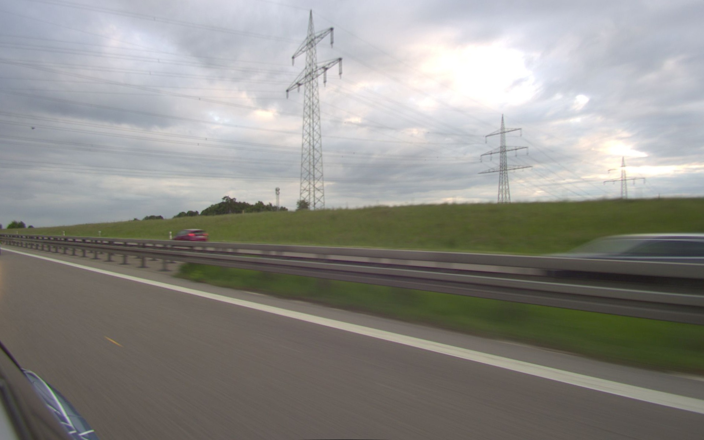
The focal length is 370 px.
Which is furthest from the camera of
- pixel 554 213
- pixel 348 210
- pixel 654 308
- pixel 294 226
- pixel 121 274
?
pixel 348 210

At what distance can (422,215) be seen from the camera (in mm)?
34156

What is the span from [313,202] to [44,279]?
226ft

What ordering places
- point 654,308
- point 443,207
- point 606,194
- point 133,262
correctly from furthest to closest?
point 443,207, point 606,194, point 133,262, point 654,308

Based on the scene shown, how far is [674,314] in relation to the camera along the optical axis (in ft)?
13.2

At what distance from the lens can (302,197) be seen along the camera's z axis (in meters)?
76.0

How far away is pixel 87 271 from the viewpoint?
1254cm

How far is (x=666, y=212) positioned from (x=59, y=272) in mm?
30682

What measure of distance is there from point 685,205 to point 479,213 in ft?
41.2

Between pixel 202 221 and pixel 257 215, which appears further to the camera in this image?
pixel 202 221

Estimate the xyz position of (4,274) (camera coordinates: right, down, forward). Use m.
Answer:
(-10.88, 1.73, 11.63)

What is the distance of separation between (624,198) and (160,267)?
31869mm

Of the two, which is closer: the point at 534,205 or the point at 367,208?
the point at 534,205

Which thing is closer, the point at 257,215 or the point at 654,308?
the point at 654,308

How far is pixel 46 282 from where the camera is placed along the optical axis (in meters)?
9.90

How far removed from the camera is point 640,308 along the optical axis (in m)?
4.22

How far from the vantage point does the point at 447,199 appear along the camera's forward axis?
37834 mm

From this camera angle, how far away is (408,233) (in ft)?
98.7

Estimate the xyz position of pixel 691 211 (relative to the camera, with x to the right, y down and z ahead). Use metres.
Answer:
(20.11, -0.40, 21.30)

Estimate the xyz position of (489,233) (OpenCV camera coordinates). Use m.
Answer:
(9.89, 1.00, 25.33)

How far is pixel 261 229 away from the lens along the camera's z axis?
142 feet

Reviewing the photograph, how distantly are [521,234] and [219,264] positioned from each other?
68.5ft

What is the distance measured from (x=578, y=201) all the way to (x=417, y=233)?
13166 mm
